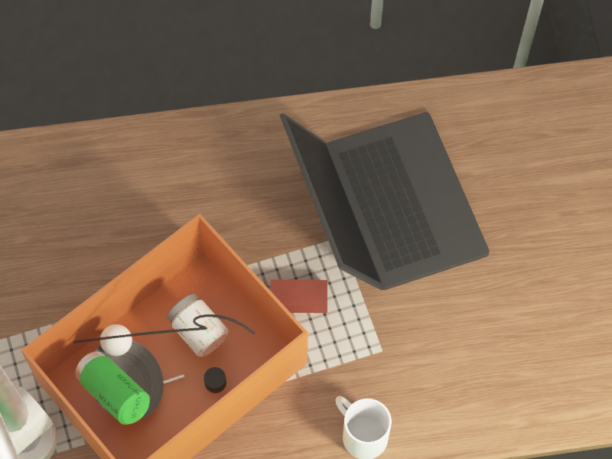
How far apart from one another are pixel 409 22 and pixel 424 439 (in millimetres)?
1417

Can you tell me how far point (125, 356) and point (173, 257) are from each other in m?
0.202

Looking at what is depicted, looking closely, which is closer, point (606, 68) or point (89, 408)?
point (89, 408)

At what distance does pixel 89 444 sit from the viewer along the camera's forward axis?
8.947 ft

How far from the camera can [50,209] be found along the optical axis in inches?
115.12

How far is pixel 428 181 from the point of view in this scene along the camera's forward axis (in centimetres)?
294.0

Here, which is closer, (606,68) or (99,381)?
(99,381)

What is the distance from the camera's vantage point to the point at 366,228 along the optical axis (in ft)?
9.512

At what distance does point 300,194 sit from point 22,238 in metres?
0.540

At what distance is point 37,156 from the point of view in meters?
2.969

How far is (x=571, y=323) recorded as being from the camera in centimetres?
283.7

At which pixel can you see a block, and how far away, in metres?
[301, 294], 2.817 metres

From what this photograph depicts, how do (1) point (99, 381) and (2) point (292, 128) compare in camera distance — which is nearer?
(1) point (99, 381)

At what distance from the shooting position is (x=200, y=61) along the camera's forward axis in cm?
378.5

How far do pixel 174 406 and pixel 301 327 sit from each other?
0.299 m

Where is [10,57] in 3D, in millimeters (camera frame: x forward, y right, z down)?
(3786, -739, -429)

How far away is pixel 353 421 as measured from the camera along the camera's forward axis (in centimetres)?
275.4

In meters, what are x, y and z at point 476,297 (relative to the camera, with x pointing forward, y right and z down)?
(2.857, 0.321, 0.128)

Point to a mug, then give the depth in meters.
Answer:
(365, 427), 2.749 meters
